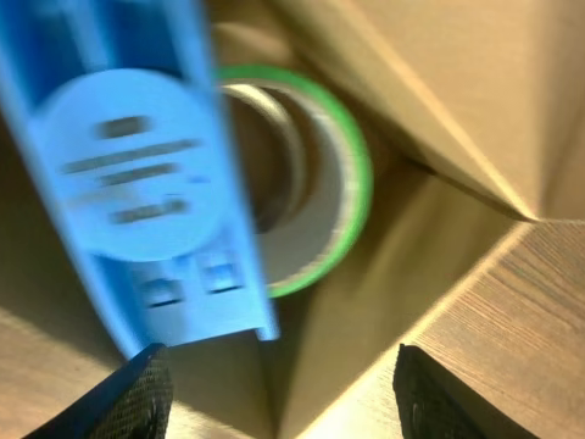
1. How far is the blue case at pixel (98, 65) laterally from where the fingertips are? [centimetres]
Left: 4.8 cm
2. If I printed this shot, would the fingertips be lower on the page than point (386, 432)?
No
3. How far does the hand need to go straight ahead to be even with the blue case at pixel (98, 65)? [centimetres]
Approximately 3.5 cm
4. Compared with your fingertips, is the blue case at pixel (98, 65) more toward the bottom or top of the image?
Top
